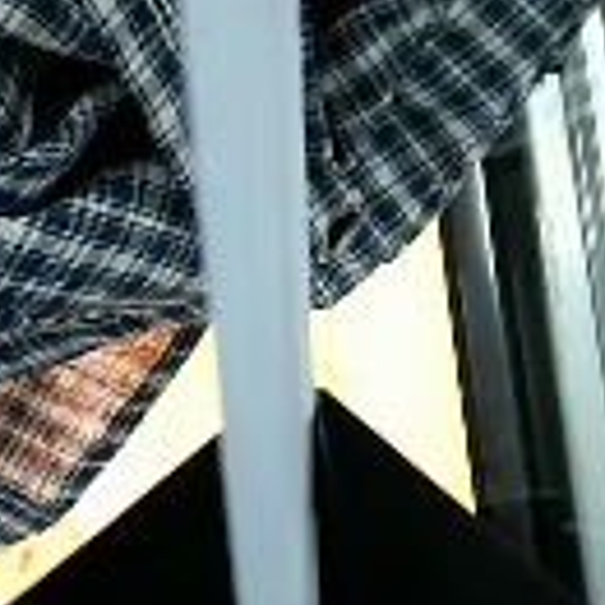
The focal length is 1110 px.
Query: Point column 510, row 454 — depth (cm)? Answer in JSON.
Result: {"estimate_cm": 35.1}
Query: What's the camera's distance to point column 533, row 140 (cm)? Answer in JSON.
Result: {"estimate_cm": 34.4}
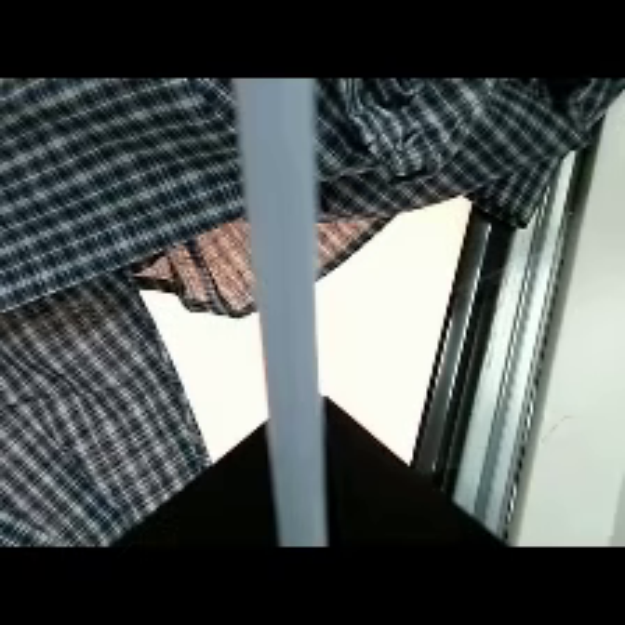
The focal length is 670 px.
Query: Point column 581, row 163 — depth (cm)? Answer in JSON.
Result: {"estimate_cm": 45.1}
Query: What's the camera's distance to point column 556, row 405 (cm)? Answer in JSON.
Result: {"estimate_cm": 43.5}
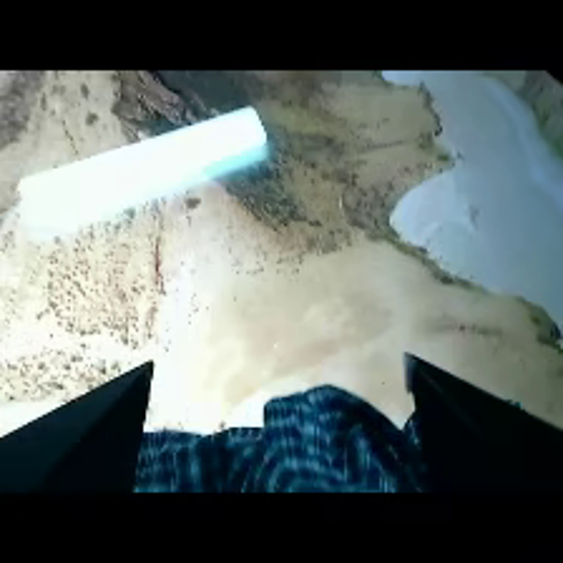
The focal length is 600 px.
Query: Point column 66, row 277 — depth (cm)? Answer in JSON.
Result: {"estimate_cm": 49.5}
Query: What's the camera's distance to point column 237, row 287 (cm)? Answer in JSON.
Result: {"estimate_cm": 54.5}
